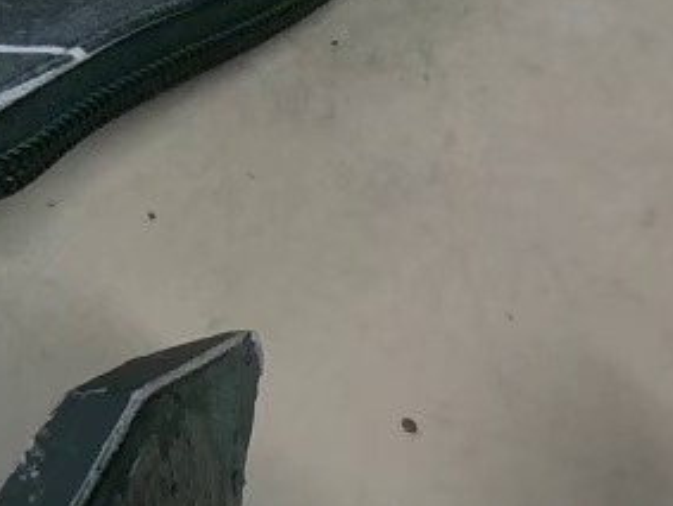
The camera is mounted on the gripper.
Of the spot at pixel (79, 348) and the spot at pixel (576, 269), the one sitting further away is the spot at pixel (576, 269).
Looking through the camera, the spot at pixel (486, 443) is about 5.1 inches away.
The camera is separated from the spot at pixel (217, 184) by 5.8 inches.
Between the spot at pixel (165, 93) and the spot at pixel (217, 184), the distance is 0.7 inches.
